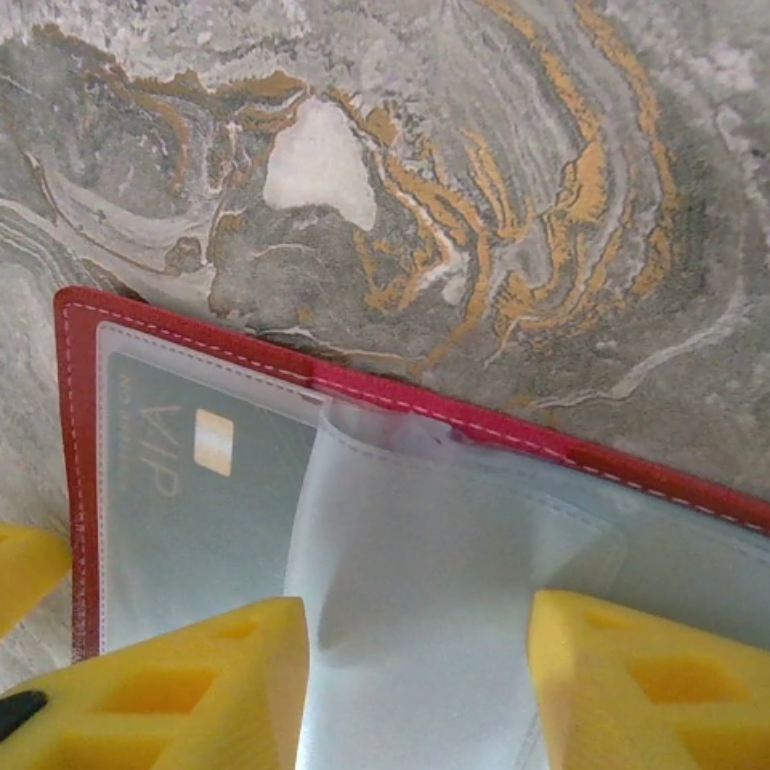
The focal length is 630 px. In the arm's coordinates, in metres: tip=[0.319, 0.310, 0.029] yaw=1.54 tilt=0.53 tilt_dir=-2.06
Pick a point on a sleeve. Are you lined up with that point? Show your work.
Sleeve: pixel (429, 562)
Where the gripper would land: (432, 610)
Error right in the image ≈ 0.000 m
Error up in the image ≈ 0.009 m
Image right, in the arm's axes = (cos(yaw), sin(yaw)) = (cos(1.54), sin(1.54)) = (0.031, 1.000)
Image up, in the arm's axes = (-sin(yaw), cos(yaw)) = (-1.000, 0.031)
Move = error right × image right + error up × image up = 0.000 × (0.031, 1.000) + 0.009 × (-1.000, 0.031) = (-0.009, 0.000) m
Target = tip + move = (0.319, 0.310) + (-0.009, 0.000) = (0.310, 0.310) m
Length of the move = √((-0.009)² + 0.000²) = 0.009 m
Lined up (within 0.02 m)? 0.009 < 0.02, so yes
